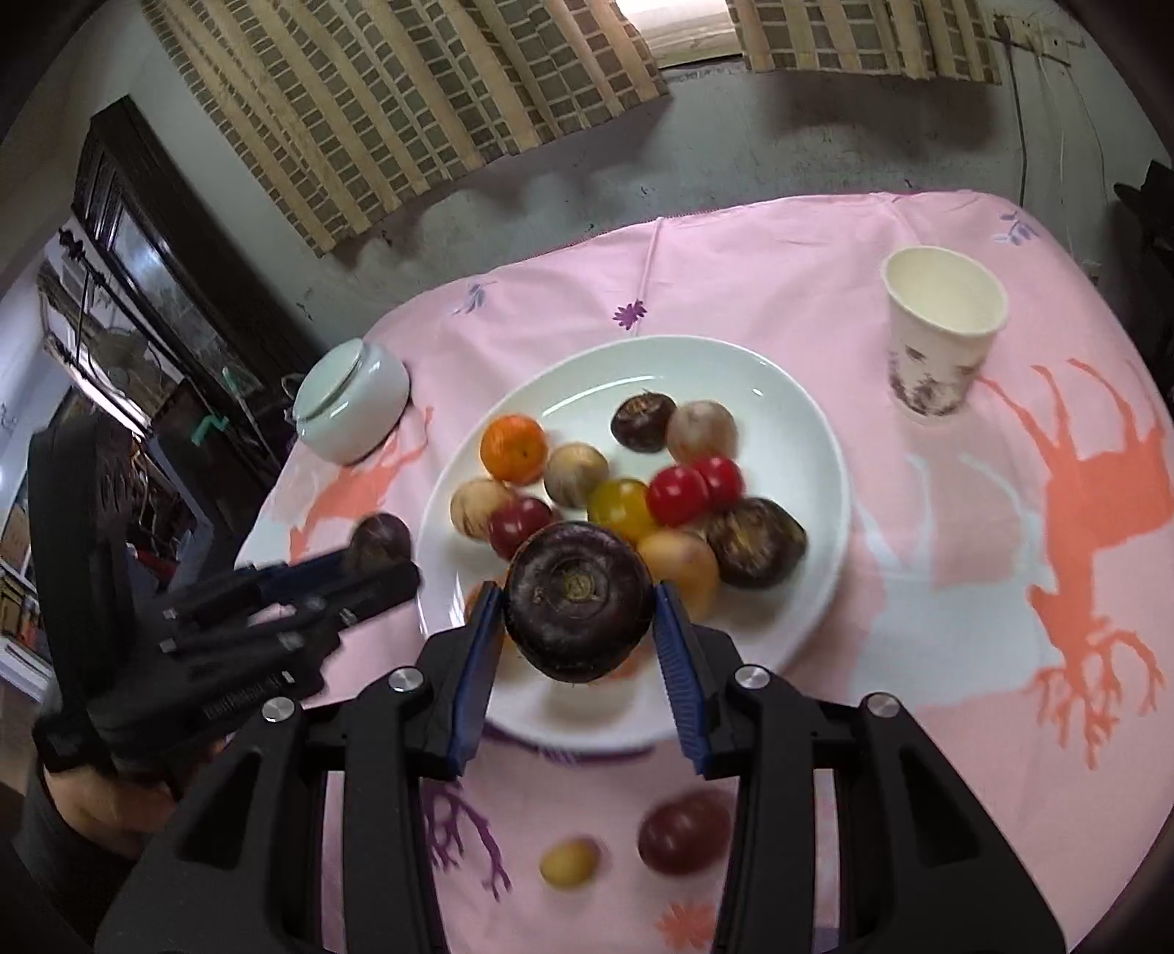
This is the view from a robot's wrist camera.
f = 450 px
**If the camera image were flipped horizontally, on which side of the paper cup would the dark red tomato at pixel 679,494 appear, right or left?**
right

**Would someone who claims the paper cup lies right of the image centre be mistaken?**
no

